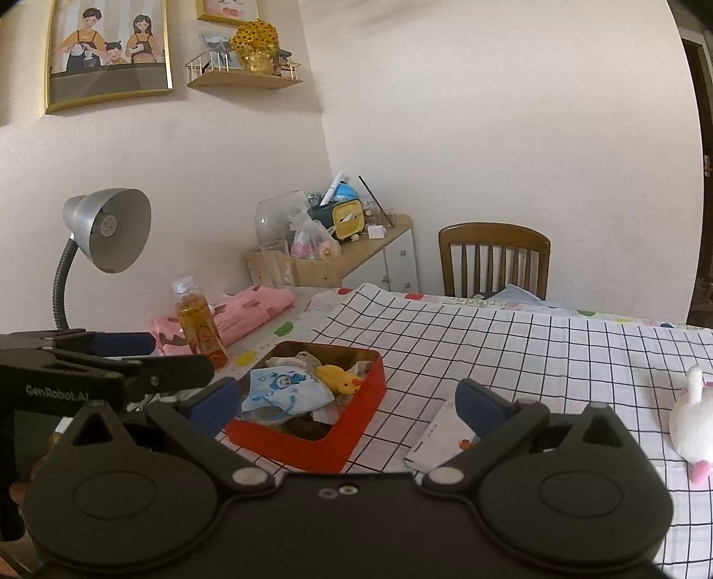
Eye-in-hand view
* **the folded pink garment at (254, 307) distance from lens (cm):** 81.8
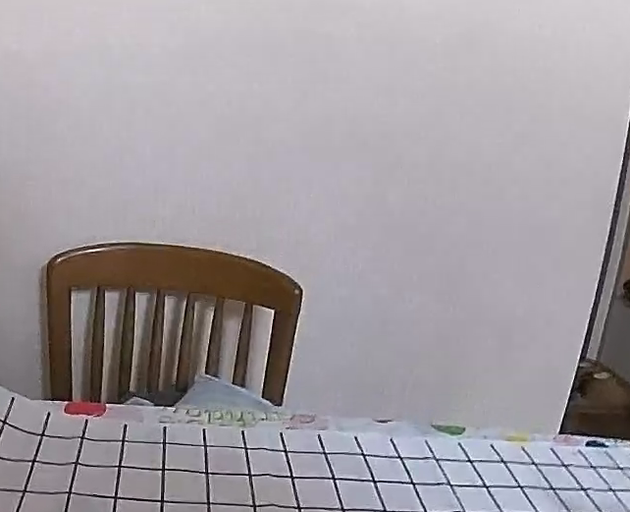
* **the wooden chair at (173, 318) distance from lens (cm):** 132.1
